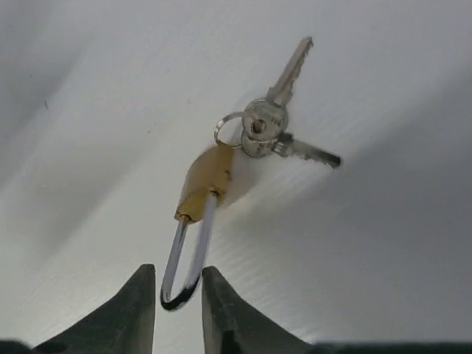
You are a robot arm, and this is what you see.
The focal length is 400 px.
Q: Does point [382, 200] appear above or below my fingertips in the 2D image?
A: above
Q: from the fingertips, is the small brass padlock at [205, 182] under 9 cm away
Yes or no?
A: yes
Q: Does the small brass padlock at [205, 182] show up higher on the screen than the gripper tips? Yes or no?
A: yes
